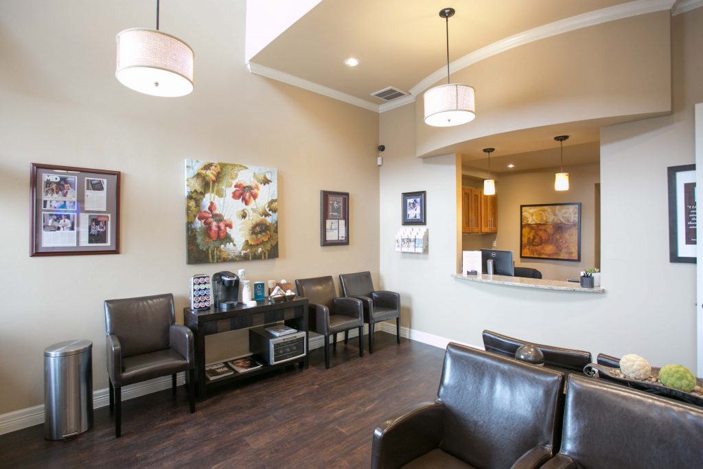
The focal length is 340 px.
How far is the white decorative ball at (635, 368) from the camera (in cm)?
148.2
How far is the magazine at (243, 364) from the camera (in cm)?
348.8
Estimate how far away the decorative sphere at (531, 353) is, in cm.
171.0
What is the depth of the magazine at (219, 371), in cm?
333.5
